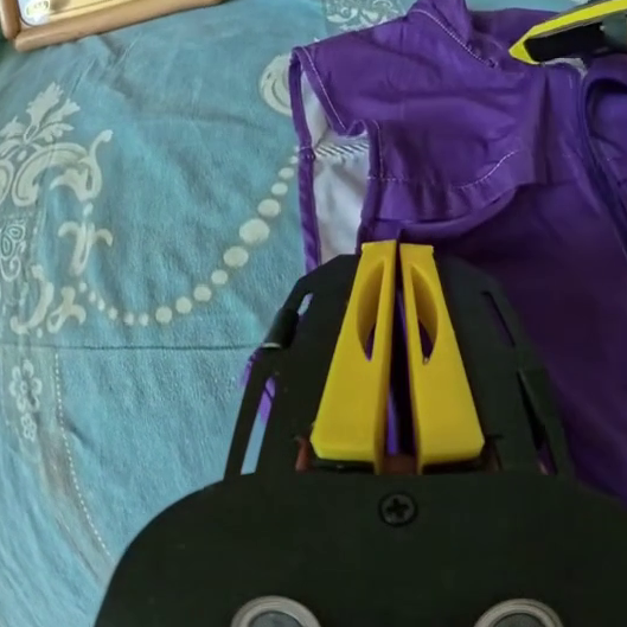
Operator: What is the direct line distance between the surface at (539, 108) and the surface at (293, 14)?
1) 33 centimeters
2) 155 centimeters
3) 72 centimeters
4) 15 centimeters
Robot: 1
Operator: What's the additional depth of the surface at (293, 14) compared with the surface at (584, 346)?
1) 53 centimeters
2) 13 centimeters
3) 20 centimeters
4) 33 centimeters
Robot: 2
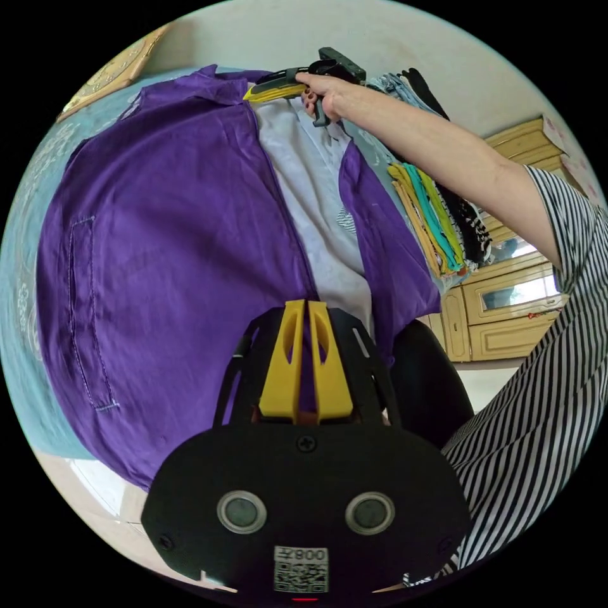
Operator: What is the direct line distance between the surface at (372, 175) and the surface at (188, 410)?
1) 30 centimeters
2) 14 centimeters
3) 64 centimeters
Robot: 3
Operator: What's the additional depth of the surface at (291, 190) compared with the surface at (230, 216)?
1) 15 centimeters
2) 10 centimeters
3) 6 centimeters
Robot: 3
